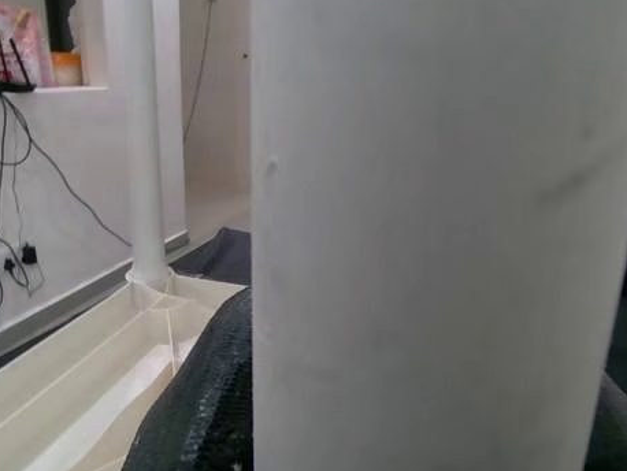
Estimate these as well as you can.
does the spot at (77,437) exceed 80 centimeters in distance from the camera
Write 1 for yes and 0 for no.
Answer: 0
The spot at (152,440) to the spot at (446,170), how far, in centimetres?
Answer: 4.3 centimeters
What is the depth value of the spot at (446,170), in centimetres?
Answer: 5.3 centimeters
